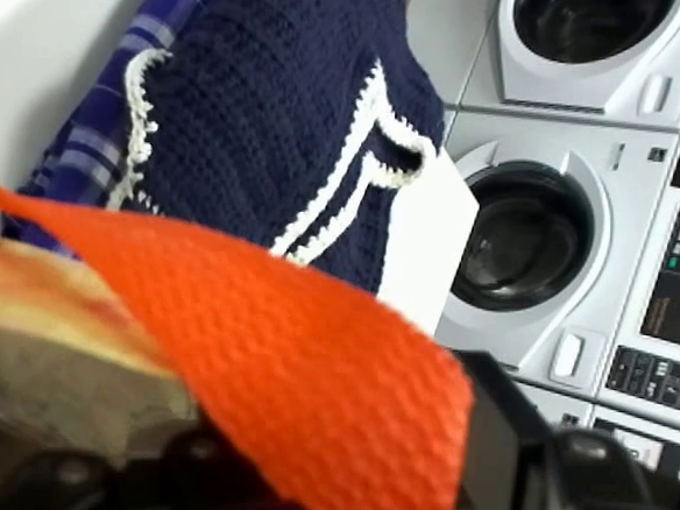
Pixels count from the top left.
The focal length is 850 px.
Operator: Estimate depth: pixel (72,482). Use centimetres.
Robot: approx. 10.8 centimetres
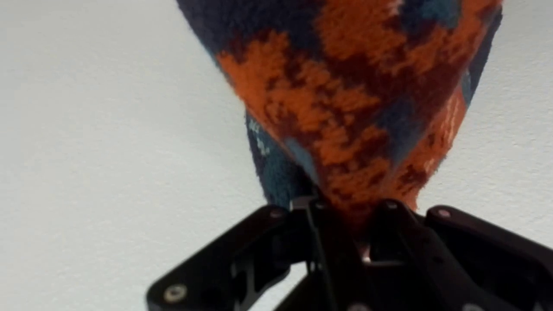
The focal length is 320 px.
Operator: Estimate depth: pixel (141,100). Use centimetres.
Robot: approx. 56.1 centimetres
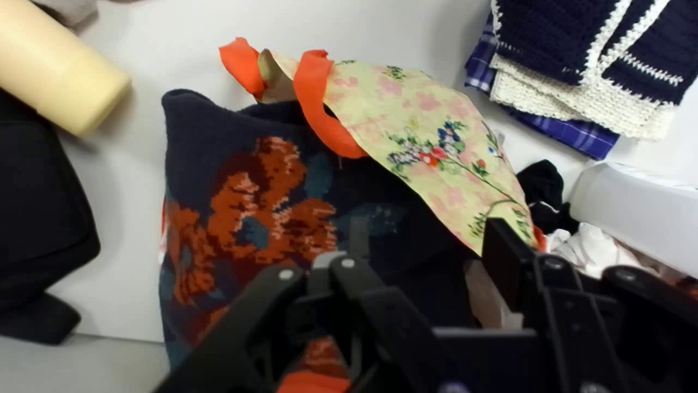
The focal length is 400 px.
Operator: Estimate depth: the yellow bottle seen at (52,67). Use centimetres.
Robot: approx. 41.2 centimetres
